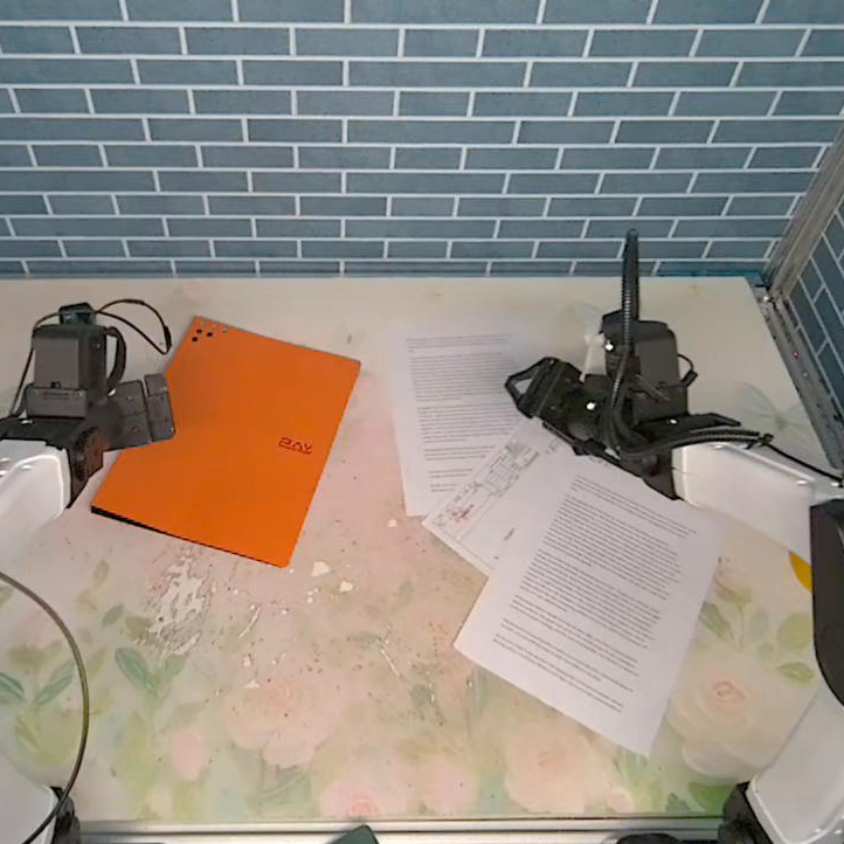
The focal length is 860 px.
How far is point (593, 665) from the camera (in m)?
0.886
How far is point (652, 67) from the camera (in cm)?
102.3
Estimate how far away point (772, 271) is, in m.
1.273
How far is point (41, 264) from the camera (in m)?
1.269
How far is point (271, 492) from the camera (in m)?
1.010
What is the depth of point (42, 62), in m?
1.022
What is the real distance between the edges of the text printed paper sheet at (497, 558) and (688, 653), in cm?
21.6
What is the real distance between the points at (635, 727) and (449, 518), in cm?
28.3
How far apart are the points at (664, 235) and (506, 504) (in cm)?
49.6
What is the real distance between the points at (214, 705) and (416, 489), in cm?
33.2
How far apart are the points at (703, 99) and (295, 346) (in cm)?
60.1
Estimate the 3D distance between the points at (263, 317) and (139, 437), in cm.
37.3
